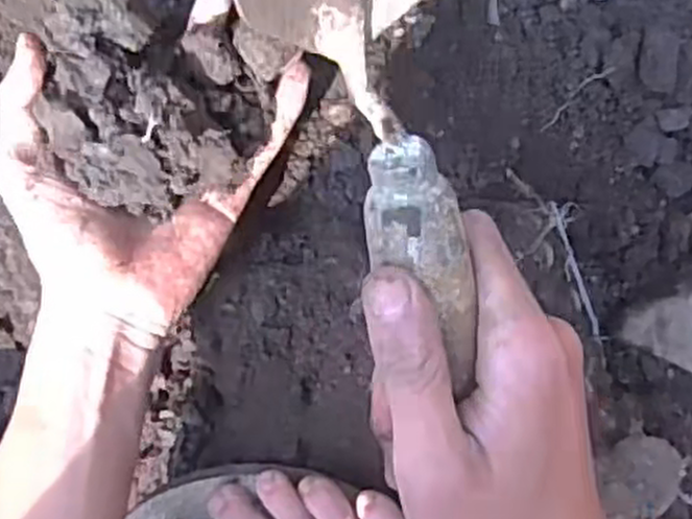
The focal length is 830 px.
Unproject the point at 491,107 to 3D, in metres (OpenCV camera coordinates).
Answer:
(0.086, -0.090, 0.482)

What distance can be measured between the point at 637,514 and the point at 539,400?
18.7 centimetres

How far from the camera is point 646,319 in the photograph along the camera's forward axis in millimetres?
503

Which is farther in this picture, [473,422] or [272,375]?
[272,375]

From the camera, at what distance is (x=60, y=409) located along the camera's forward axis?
355mm

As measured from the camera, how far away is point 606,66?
50.1 cm

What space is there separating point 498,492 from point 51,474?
0.609 feet

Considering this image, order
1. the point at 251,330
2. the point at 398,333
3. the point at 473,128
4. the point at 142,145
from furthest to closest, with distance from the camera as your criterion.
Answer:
the point at 473,128 → the point at 251,330 → the point at 142,145 → the point at 398,333

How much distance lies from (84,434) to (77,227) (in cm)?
8.6

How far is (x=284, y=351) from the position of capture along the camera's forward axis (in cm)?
40.6

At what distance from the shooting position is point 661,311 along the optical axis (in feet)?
1.655

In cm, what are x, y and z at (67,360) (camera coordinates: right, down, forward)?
(-11.6, 4.2, 36.3)

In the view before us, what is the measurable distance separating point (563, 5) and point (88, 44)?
0.979 feet

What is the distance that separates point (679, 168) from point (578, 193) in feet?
0.248

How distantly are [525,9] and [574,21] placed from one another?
0.034 m

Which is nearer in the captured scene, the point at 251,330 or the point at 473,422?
the point at 473,422

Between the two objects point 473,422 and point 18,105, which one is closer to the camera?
point 473,422

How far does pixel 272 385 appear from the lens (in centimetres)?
41.0

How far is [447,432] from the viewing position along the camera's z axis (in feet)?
0.814

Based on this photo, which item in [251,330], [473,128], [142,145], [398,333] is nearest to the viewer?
[398,333]

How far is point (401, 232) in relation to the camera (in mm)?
243

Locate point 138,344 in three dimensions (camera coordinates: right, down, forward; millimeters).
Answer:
(-90, 36, 373)

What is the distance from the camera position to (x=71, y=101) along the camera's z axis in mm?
352
